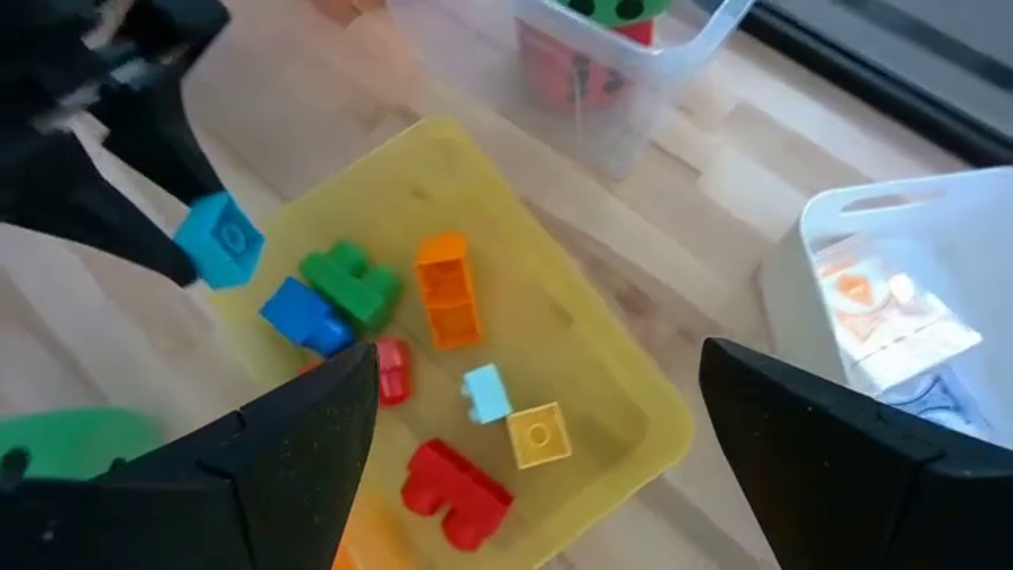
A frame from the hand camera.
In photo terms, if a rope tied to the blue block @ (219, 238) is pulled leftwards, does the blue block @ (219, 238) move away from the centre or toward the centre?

away from the centre

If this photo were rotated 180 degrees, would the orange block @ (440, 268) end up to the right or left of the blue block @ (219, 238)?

left

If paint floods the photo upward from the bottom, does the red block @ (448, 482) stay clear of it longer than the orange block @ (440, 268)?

no

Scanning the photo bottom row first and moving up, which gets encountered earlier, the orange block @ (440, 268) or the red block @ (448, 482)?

the red block

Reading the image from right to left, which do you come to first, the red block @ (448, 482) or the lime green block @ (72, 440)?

the red block

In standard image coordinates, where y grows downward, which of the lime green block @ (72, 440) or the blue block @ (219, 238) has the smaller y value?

the blue block

